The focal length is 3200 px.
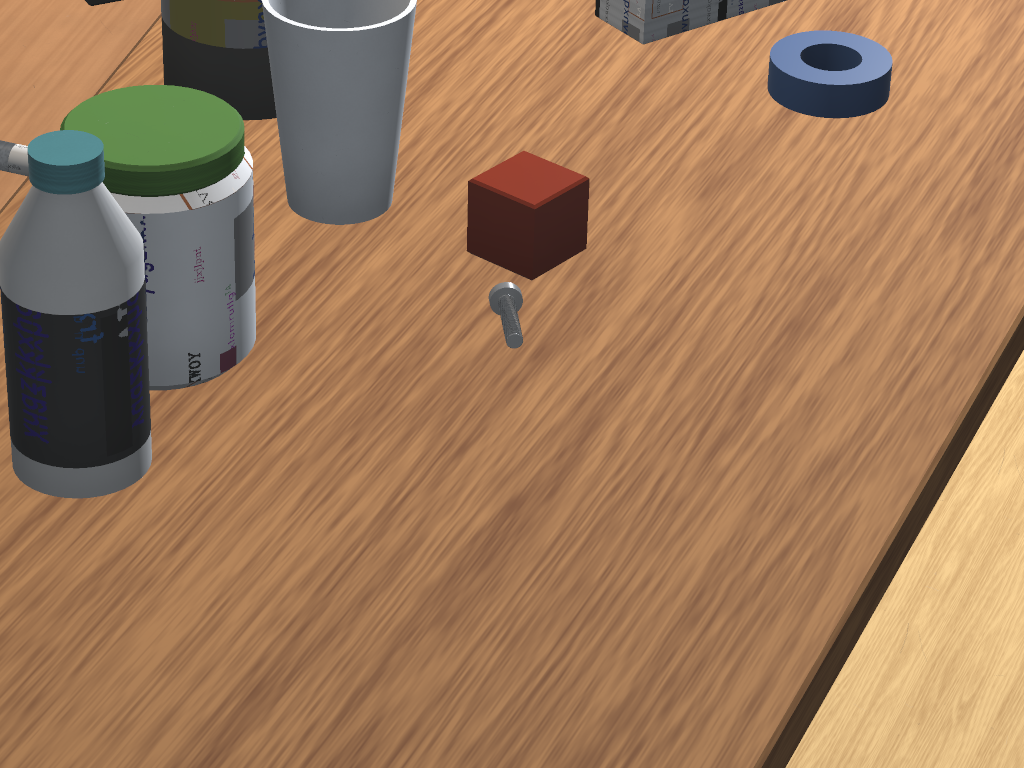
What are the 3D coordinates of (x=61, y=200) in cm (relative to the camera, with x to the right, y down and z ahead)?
(-17.8, -7.3, 126.4)

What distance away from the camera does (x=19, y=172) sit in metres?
1.545

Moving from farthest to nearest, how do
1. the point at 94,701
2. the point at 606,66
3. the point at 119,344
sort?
the point at 606,66, the point at 119,344, the point at 94,701

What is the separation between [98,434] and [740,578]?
10.55 inches

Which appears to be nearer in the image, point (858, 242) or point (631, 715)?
point (631, 715)

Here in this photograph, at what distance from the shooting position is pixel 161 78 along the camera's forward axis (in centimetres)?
164.7

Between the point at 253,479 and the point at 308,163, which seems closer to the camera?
the point at 253,479

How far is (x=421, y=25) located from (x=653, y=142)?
175 mm

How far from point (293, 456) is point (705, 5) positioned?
1.541ft

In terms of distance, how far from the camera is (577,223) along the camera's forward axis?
1492 mm

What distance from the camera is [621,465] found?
1.352m

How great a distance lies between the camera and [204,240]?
1355 millimetres

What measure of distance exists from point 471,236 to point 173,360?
182mm

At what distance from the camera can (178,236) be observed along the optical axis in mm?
1347

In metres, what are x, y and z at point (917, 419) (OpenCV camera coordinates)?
(0.176, 0.015, 1.389)

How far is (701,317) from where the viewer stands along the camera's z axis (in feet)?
4.782

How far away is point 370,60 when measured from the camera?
4.821 feet
